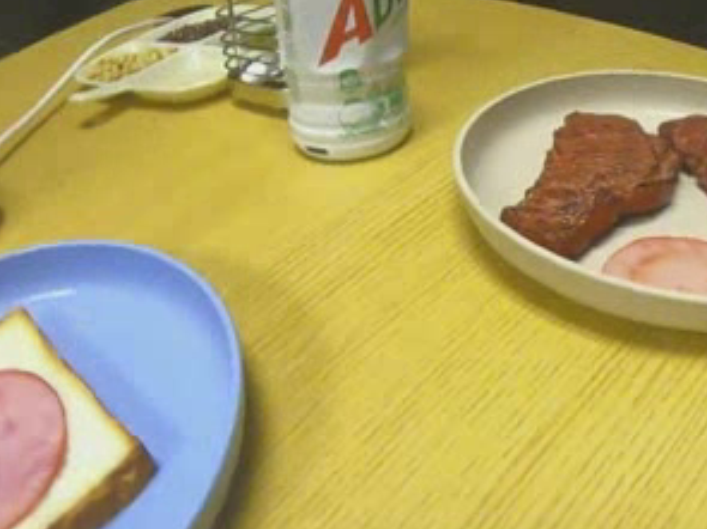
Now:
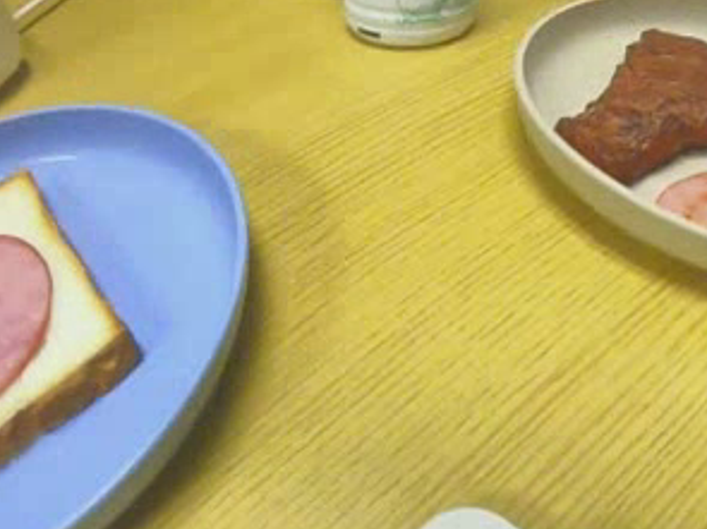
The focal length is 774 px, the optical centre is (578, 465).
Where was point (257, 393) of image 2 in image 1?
[268, 489]
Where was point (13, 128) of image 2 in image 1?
[0, 268]
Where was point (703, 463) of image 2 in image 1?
[681, 497]
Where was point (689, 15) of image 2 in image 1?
[604, 93]
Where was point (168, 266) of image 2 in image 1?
[169, 384]
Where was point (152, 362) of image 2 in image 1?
[168, 471]
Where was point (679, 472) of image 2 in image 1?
[661, 508]
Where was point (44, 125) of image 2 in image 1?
[29, 264]
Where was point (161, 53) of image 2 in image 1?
[125, 187]
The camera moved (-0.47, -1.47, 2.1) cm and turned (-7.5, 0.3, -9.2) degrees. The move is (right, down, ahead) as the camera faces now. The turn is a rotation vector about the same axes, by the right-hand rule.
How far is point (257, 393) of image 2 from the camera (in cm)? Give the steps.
Match in image 1: (268, 489)
Lens distortion: too large to triangulate
Estimated depth ≈ 21.1 cm
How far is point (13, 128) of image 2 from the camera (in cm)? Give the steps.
Match in image 1: (0, 268)
Lens distortion: too large to triangulate
Estimated depth ≈ 20.7 cm
